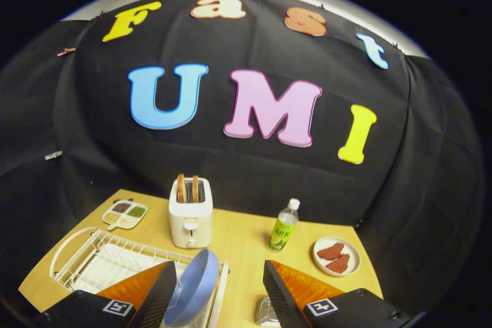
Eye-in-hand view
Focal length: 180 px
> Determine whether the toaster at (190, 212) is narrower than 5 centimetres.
Nope.
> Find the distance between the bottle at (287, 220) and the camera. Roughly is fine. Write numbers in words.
Forty-eight centimetres.
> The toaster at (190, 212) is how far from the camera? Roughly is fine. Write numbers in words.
Forty-five centimetres.
